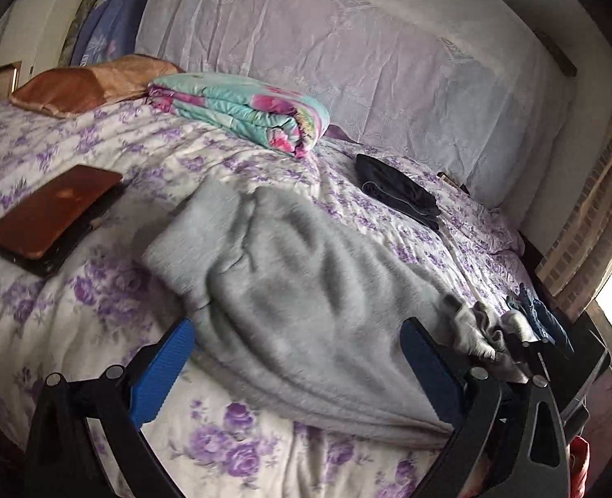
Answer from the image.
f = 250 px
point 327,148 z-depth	75.7 cm
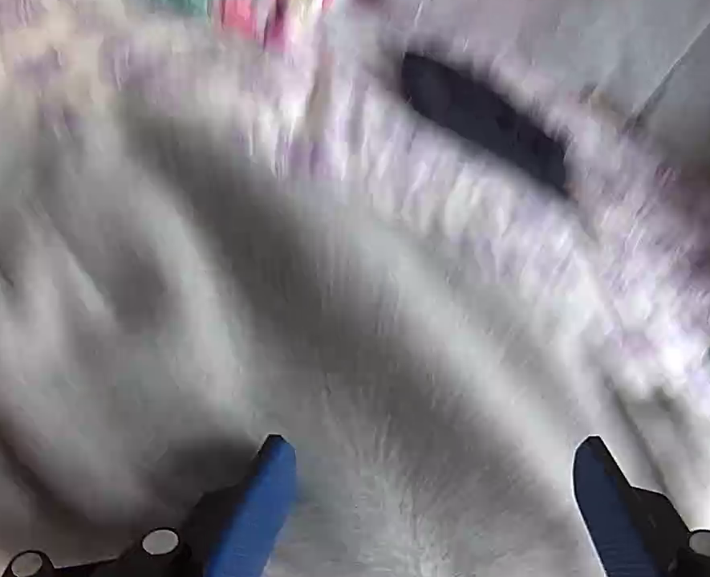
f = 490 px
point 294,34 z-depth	45.5 cm
